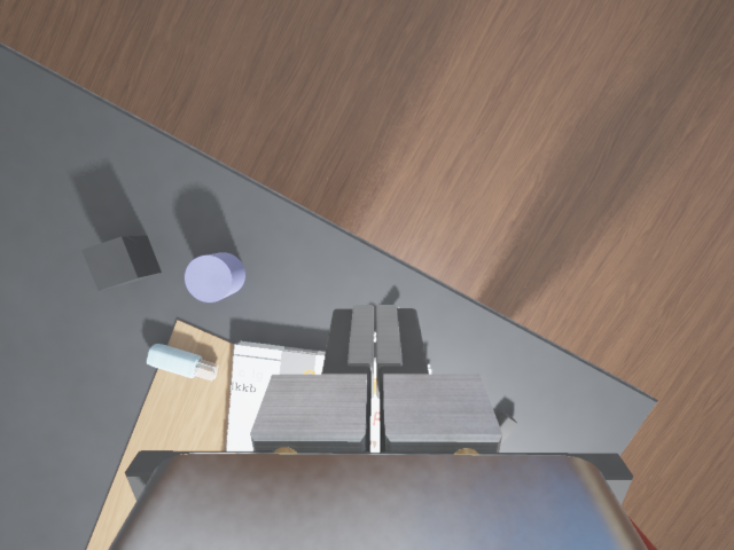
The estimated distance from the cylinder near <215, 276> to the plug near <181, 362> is 3.1 inches.
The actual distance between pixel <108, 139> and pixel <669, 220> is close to 58.0 inches.
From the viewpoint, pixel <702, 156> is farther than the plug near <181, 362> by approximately 34.7 inches.
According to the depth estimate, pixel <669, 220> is 47.2 inches from the camera.
